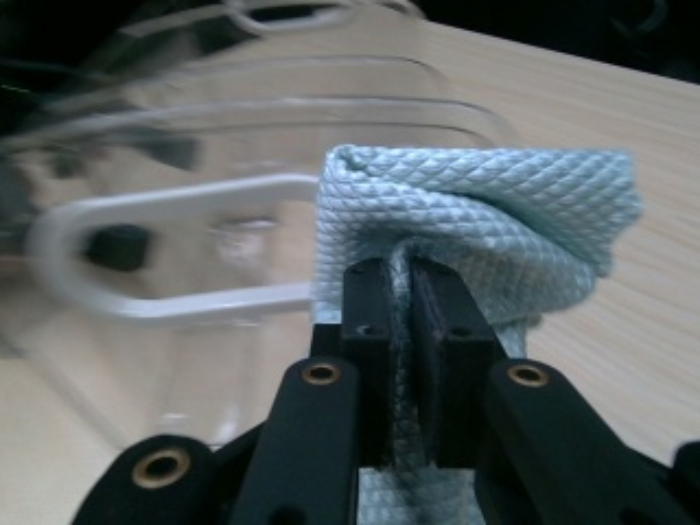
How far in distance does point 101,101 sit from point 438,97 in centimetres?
27.5

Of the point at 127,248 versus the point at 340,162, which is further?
the point at 127,248

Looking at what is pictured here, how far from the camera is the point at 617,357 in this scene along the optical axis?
0.21 m

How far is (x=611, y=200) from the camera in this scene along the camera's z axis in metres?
0.09

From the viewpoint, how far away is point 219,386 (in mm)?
226

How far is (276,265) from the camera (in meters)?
0.28

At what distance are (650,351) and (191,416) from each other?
21.2 centimetres

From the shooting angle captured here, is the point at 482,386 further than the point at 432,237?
No

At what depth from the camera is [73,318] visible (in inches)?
10.58

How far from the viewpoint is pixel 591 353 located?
0.22 meters

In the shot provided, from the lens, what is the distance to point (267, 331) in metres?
0.25

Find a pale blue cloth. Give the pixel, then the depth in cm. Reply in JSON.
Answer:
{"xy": [475, 224], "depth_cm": 9.3}

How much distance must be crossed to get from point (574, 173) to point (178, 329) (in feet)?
0.72

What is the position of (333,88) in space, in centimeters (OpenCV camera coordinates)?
(-1.6, -16.8, 45.7)

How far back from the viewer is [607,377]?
8.22 inches

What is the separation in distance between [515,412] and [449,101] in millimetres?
390

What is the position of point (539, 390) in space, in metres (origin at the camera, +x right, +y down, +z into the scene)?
(0.026, 0.017, 0.065)

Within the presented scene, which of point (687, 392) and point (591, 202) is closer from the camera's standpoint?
point (591, 202)
